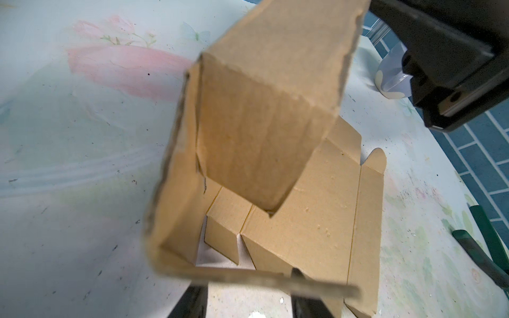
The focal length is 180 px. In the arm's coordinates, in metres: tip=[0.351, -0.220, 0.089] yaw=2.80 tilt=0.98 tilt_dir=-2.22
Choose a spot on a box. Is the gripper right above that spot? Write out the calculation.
Box: pixel (317, 215)
Going straight down, the gripper lands at: (209, 272)
Gap right in the picture ≈ 0.130 m
Gap up in the picture ≈ 0.057 m
Picture right, in the arm's axes = (cos(yaw), sin(yaw)) = (cos(2.80), sin(2.80)) = (-0.942, 0.335)
Picture up, in the arm's axes = (-sin(yaw), cos(yaw)) = (-0.335, -0.942)
Move = gap right × picture right + gap up × picture up = 0.130 × (-0.942, 0.335) + 0.057 × (-0.335, -0.942) = (-0.142, -0.010) m
Goal = tip + move = (0.351, -0.220) + (-0.142, -0.010) = (0.209, -0.230) m
Distance to move = √((-0.142)² + (-0.010)²) = 0.142 m
Lined up (within 0.02 m)? 0.142 ≥ 0.02, so no
